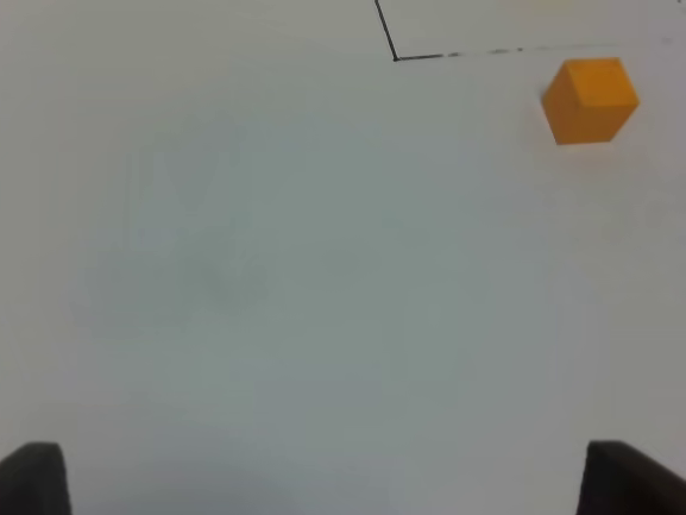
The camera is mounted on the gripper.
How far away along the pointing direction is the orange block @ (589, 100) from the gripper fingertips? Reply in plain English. In the pointing direction, the distance still to close between the jaws and the orange block @ (589, 100) is 35.7cm.
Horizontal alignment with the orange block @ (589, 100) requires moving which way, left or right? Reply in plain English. For alignment with the orange block @ (589, 100), the direction of travel is right.
